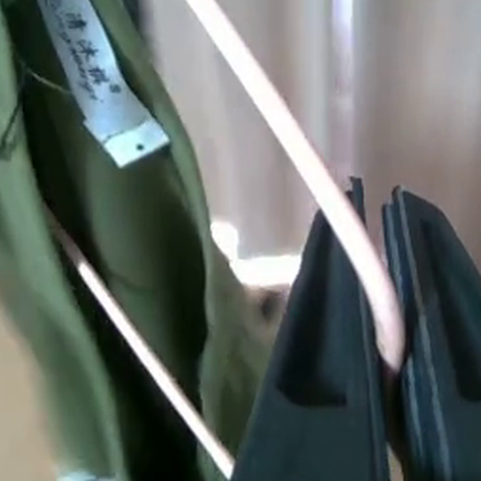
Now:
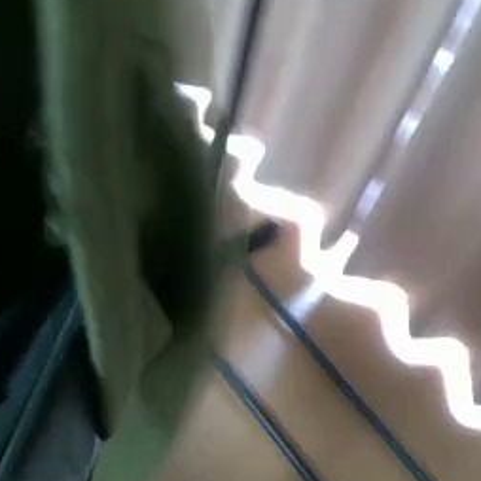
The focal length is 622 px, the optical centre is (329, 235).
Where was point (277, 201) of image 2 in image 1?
[265, 268]
